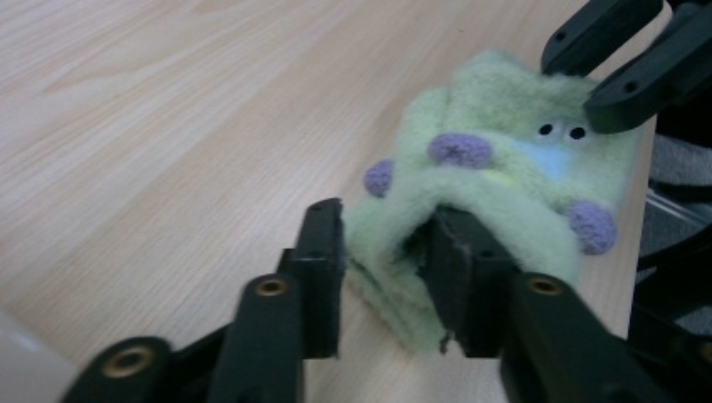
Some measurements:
<question>distance camera the spot at pixel x=269, y=26</question>
<answer>Roughly 20.4 cm</answer>
<question>distance camera the spot at pixel x=19, y=160</question>
<answer>Roughly 13.9 cm</answer>
<question>distance camera the spot at pixel x=309, y=86</question>
<answer>Roughly 18.4 cm</answer>
<question>distance camera the spot at pixel x=420, y=284</question>
<answer>Roughly 9.5 cm</answer>
<question>distance camera the spot at pixel x=111, y=279</question>
<answer>Roughly 12.2 cm</answer>
<question>distance camera the spot at pixel x=610, y=178</question>
<answer>Roughly 11.4 cm</answer>
<question>What is the depth value of the spot at pixel x=73, y=239?</question>
<answer>Roughly 12.7 cm</answer>
<question>So how far is the spot at pixel x=610, y=178 from the spot at pixel x=420, y=284?</question>
<answer>Roughly 7.3 cm</answer>
